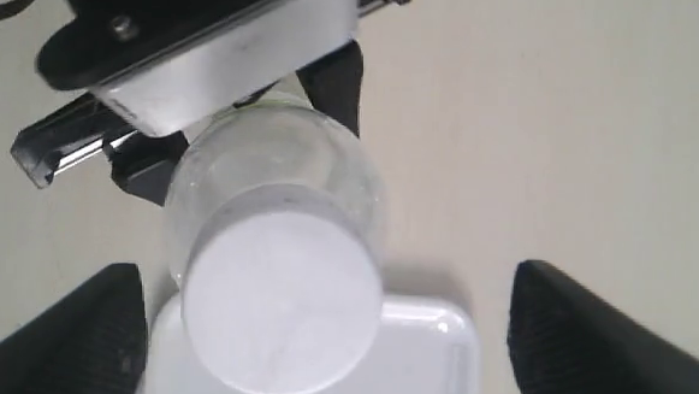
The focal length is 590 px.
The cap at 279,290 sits 0.6in from the gripper's fingertips.
